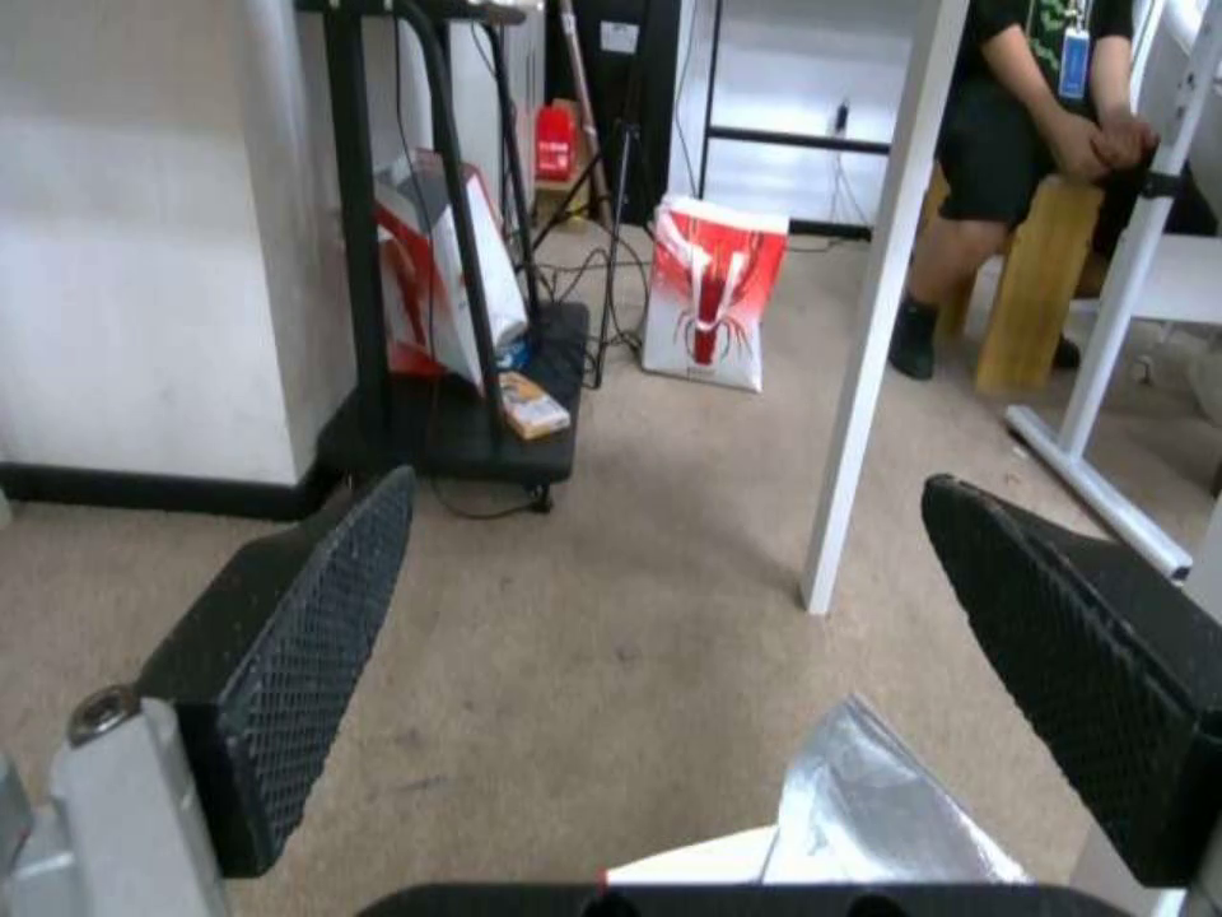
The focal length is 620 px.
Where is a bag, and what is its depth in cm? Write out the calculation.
Location: (719, 256)
Edges: (651, 282), (766, 302)
Size in the image = √((766 − 651)² + (302 − 282)²) = 117 px
Physical size ≈ 27.2 cm
Depth = focal length × physical size / size in the image = 620 × 27.2 / 117 = 144.1 cm
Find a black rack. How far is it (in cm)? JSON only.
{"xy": [714, 131], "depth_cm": 253.1}
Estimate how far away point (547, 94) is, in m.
2.642
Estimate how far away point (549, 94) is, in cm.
264.2
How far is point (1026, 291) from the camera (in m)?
1.628
